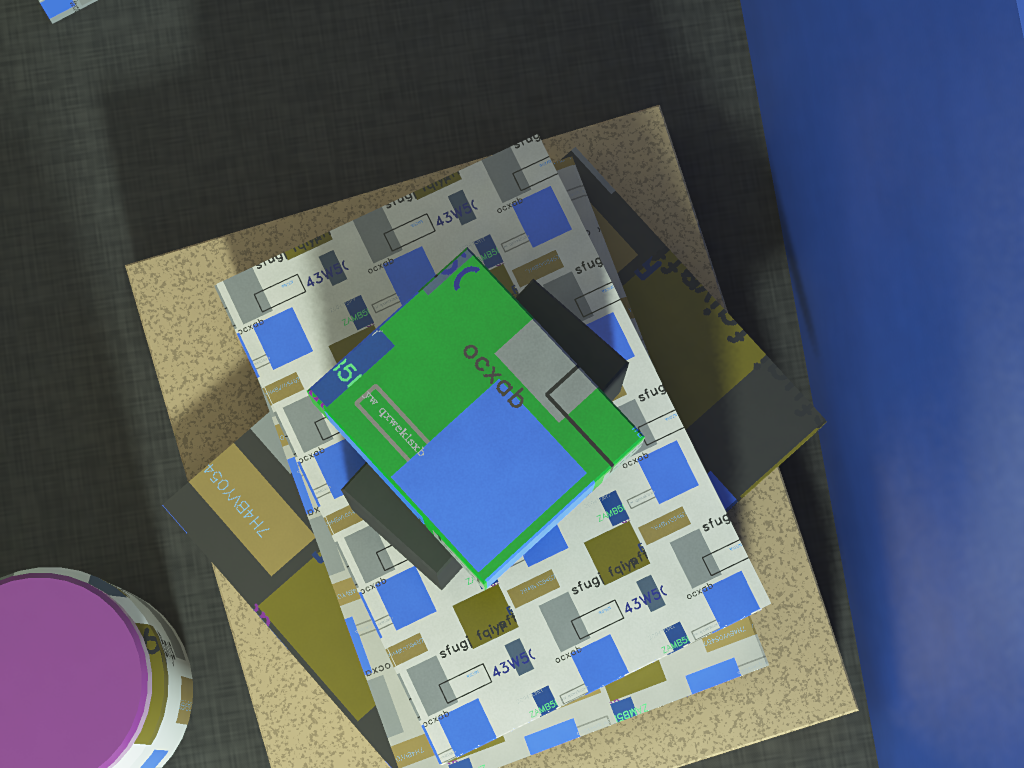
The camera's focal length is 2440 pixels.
- Need depth of the box at (476, 418) from the camera. Use a full sentence.
- The distance between the lens and the box at (476, 418) is 0.799m.
- How far is the spot at pixel (622, 543) beyond the spot at pixel (906, 79) as seen from the camera? Use a full sentence.
- Behind the spot at pixel (906, 79), at a greater camera distance, sits the spot at pixel (622, 543), by 0.156m.
- distance from the box at (476, 418) to the spot at pixel (748, 240)? Use a full sentence.
- A straight line from the box at (476, 418) to the spot at pixel (748, 240) would be 0.267m long.
- Work out whether the spot at pixel (462, 66) or the spot at pixel (378, 269) is the more distant one. Use a full sentence.
- Measured from the camera, the farther of the spot at pixel (462, 66) and the spot at pixel (378, 269) is the spot at pixel (462, 66).
- Which is nearer in depth, the spot at pixel (537, 698) or the spot at pixel (748, 240)? Use a full sentence.
- Out of the spot at pixel (537, 698) and the spot at pixel (748, 240), closest to the camera is the spot at pixel (537, 698).
